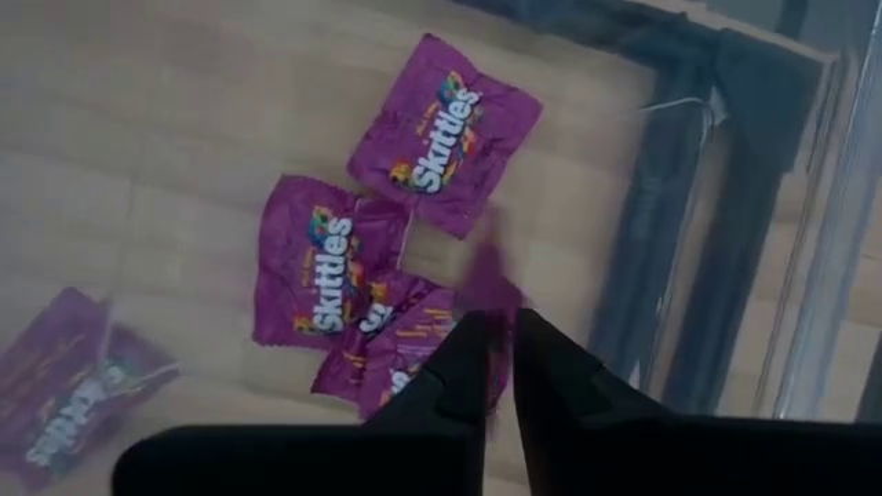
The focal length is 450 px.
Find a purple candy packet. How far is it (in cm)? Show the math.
Pixel: (400, 288)
Opposite edges: (326, 393), (411, 274)
Size in pixels = √((411 − 326)² + (393 − 274)²) = 146 px
Real size ≈ 7.0 cm
Depth = focal length × real size ÷ size in pixels = 450 × 7.0 ÷ 146 = 21.6 cm
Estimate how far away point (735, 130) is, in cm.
23.8
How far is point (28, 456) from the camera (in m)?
0.220
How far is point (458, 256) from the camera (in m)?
0.241
